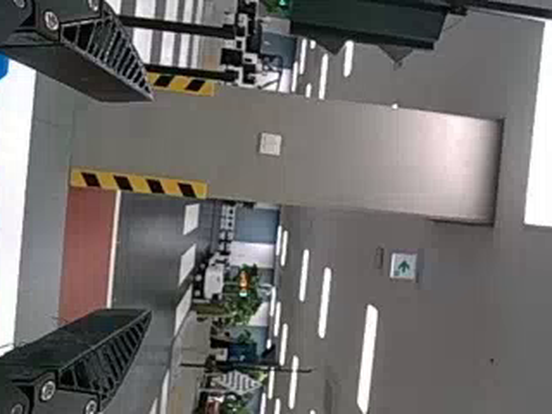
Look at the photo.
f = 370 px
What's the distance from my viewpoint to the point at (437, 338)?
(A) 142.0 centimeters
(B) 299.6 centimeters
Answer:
B
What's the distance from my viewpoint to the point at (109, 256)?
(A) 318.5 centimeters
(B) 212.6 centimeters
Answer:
A
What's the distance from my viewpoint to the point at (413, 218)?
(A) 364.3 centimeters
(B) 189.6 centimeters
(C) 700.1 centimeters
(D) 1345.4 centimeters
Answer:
A
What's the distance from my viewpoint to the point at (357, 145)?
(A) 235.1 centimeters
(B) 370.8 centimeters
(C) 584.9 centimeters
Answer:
A
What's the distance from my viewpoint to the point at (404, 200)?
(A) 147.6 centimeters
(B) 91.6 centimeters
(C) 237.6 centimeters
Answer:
C
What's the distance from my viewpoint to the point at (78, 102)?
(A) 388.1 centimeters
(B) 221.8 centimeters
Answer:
B
